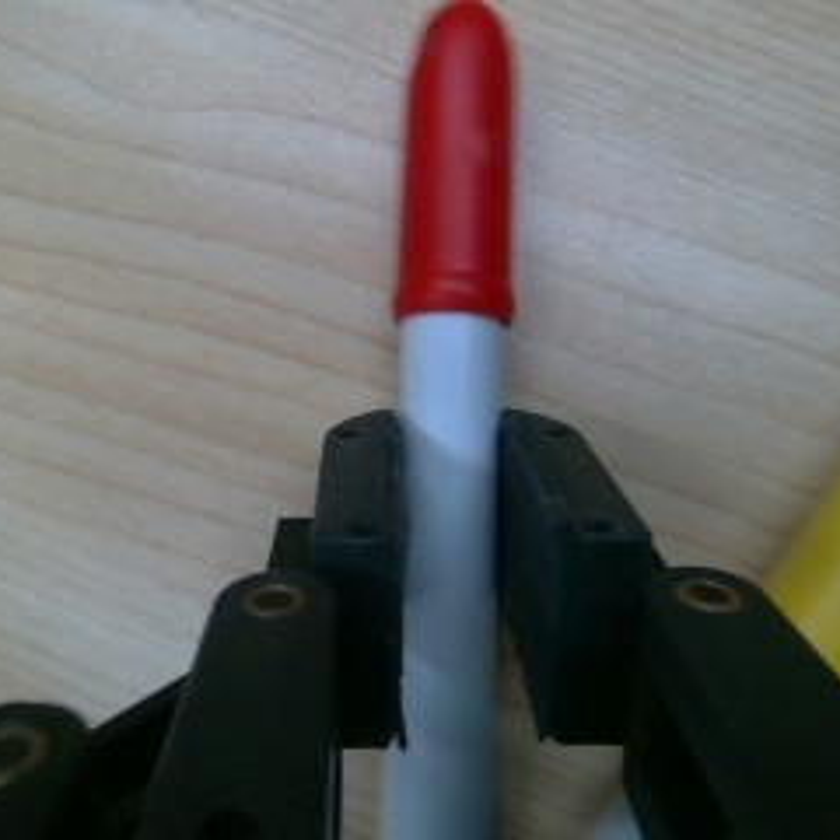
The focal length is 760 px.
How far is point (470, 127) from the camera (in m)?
0.089
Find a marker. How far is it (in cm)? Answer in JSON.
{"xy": [453, 299], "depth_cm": 8.7}
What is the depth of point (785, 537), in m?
0.112
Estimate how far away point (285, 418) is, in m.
0.117
